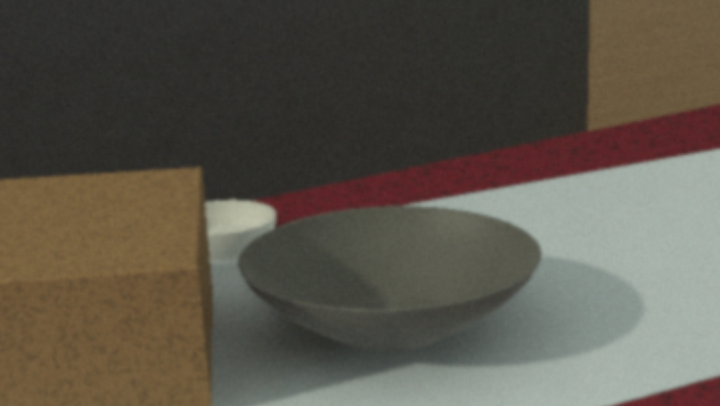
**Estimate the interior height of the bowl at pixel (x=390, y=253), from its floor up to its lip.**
0.03 m

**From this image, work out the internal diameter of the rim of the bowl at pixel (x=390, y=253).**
0.12 m

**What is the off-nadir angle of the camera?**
72°

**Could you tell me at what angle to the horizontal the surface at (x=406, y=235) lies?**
45°

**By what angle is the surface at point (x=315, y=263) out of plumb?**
50°

